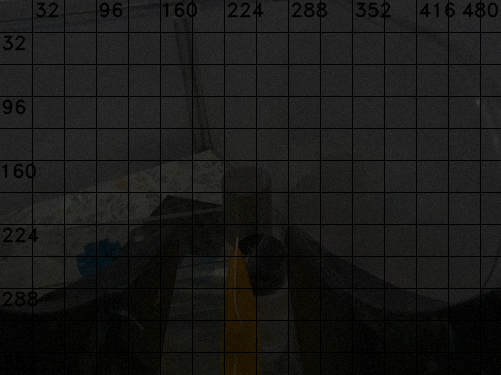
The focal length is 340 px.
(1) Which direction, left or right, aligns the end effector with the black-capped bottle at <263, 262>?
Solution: The answer is right.
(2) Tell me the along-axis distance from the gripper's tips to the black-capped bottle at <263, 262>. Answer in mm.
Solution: That'd be 8mm.
